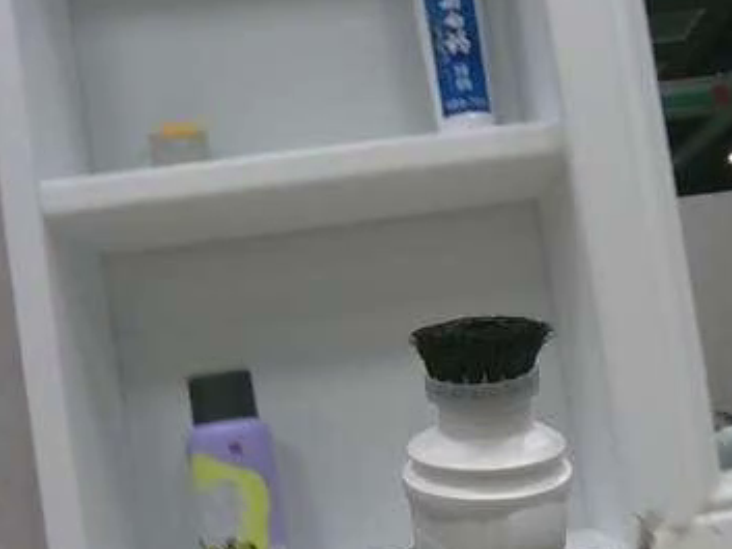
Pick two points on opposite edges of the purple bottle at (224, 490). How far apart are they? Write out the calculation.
Real span: about 4.1 cm
Opposite edges: (195, 494), (277, 483)
Apparent span = sqrt((277 - 195)^2 + (494 - 483)^2) = 83 px
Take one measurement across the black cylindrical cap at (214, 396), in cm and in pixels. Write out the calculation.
Real span: about 3.0 cm
Opposite edges: (192, 400), (251, 392)
Apparent span = sqrt((251 - 192)^2 + (400 - 392)^2) = 60 px
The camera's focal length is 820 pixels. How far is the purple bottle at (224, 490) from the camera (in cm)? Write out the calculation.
Depth = focal length * real span / apparent span = 820 * 4.1 / 83 = 40.5 cm
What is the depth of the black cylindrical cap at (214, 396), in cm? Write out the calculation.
Depth = focal length * real span / apparent span = 820 * 3.0 / 60 = 41.0 cm
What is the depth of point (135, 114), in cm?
48.0
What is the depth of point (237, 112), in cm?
48.5
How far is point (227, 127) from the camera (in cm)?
48.4
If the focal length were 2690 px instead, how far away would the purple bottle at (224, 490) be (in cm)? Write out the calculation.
Depth = focal length * real span / apparent span = 2690 * 4.1 / 83 = 132.9 cm
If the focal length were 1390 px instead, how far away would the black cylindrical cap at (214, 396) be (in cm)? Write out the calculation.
Depth = focal length * real span / apparent span = 1390 * 3.0 / 60 = 69.5 cm
